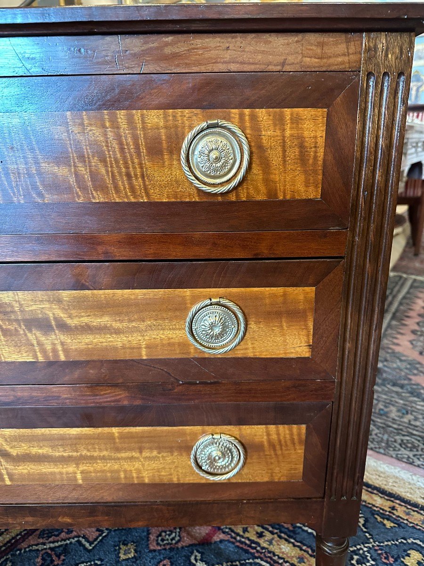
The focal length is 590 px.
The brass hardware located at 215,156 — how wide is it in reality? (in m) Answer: 0.064 m
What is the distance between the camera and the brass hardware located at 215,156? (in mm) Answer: 555 mm
